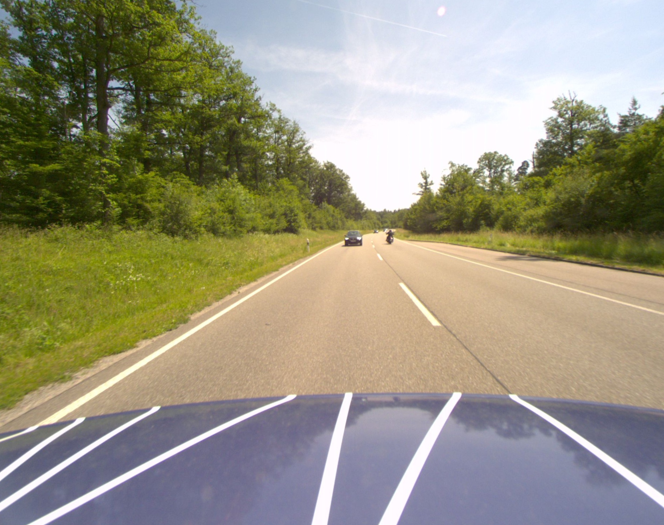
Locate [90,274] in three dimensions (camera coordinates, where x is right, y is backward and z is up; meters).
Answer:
(-7.34, -10.33, -0.34)

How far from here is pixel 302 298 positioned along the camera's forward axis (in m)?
8.34

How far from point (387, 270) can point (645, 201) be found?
53.9ft

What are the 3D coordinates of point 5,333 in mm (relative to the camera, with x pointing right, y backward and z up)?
(-6011, -6439, -1272)

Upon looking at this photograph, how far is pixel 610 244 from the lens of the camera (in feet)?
47.3

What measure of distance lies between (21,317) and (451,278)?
10.8 metres

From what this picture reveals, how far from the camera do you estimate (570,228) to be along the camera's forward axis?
21.8 metres

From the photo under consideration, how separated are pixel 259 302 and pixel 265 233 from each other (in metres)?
29.2

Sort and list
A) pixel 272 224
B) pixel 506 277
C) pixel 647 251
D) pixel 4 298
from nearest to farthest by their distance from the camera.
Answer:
pixel 4 298 → pixel 506 277 → pixel 647 251 → pixel 272 224

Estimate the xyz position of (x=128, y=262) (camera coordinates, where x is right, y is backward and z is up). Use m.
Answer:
(-7.67, -12.70, 0.06)

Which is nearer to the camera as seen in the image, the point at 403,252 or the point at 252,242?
the point at 403,252

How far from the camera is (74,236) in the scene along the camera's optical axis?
1370 centimetres

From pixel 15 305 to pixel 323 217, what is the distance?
67337 millimetres

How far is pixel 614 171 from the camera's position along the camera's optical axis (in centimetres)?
1937

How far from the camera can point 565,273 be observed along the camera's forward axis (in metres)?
10.4

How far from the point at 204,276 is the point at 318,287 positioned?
6772 mm

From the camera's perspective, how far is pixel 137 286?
10128mm

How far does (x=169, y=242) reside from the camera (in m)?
17.2

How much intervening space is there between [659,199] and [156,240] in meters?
26.7

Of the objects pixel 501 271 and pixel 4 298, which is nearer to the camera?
pixel 4 298

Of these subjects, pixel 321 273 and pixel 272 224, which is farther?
pixel 272 224

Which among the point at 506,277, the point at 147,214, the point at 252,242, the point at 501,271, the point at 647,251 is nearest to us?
the point at 506,277

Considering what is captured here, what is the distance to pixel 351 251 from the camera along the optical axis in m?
24.4
